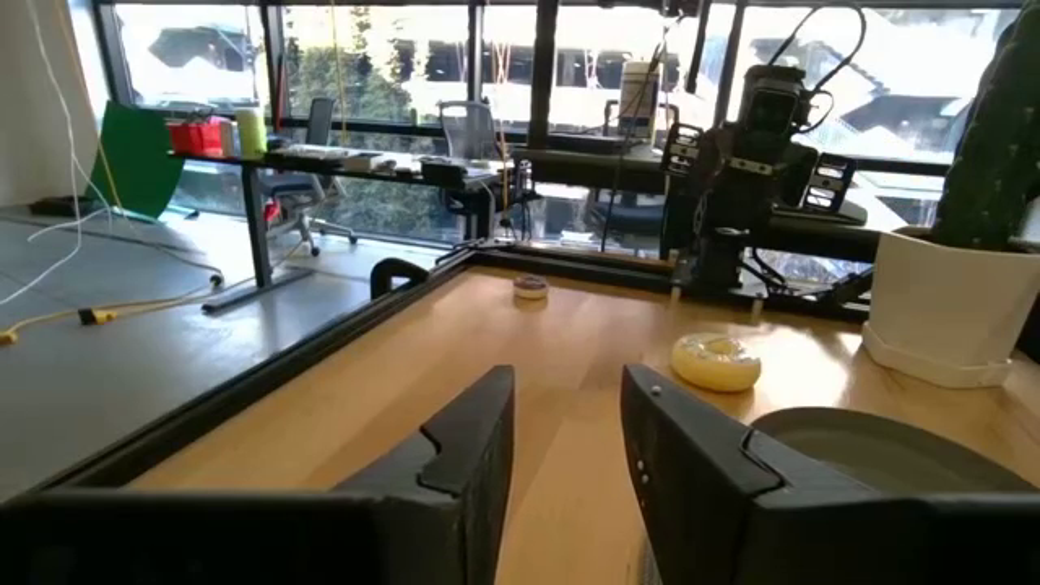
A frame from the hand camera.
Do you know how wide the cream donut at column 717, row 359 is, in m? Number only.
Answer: 0.080
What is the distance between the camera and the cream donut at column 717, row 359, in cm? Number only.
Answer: 48.7
